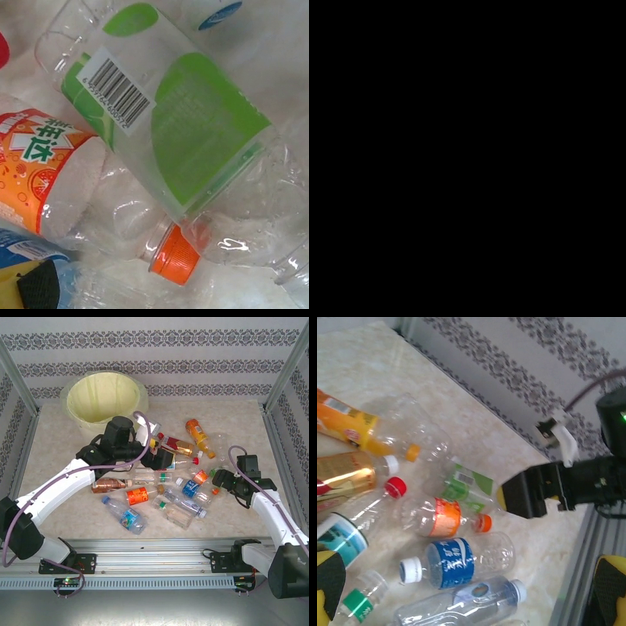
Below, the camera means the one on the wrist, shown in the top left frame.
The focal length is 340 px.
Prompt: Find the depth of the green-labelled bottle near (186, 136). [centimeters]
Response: 12.2 centimeters.

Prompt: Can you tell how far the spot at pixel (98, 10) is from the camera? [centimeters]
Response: 13.9 centimeters.

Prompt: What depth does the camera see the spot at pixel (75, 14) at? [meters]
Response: 0.144 meters.

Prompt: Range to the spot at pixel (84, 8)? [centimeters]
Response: 14.2 centimeters.

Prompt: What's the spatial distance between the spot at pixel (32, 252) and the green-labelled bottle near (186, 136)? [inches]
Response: 4.4 inches.

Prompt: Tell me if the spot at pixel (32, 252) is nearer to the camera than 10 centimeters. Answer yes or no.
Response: No.

